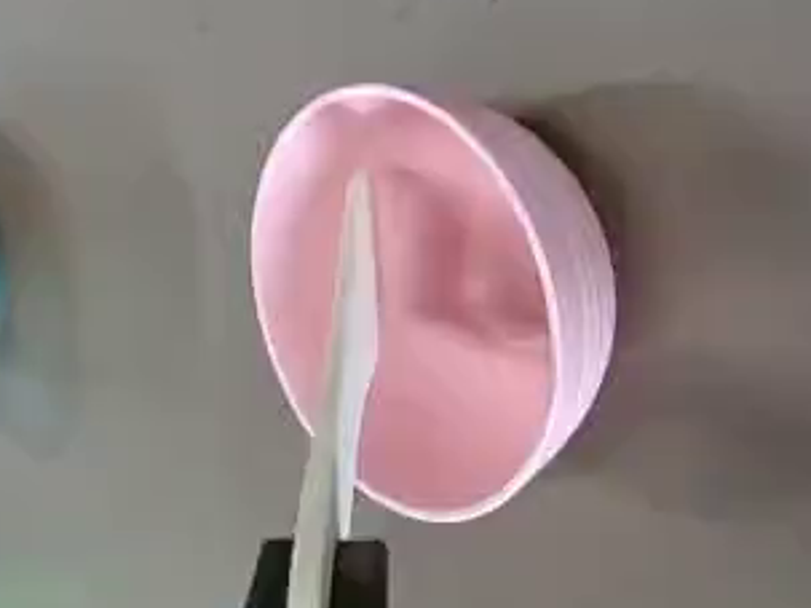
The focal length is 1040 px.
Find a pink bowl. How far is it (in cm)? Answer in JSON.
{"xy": [496, 263], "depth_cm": 31.5}
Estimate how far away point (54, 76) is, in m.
0.532
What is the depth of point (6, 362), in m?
0.650
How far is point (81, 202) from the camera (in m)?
0.534
